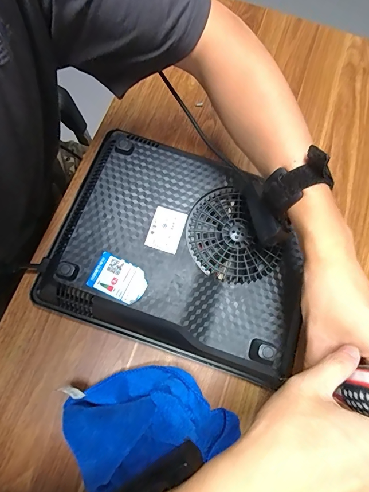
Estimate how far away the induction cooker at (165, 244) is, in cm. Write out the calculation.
Edges: (55, 237), (300, 326)
Real size ≈ 33.7 cm
Size in the image = √((300 - 55)² + (326 - 237)²) = 261 px
Focal length ≈ 320 px
Distance from the camera = focal length · real size / size in the image = 320 · 33.7 / 261 = 41.3 cm
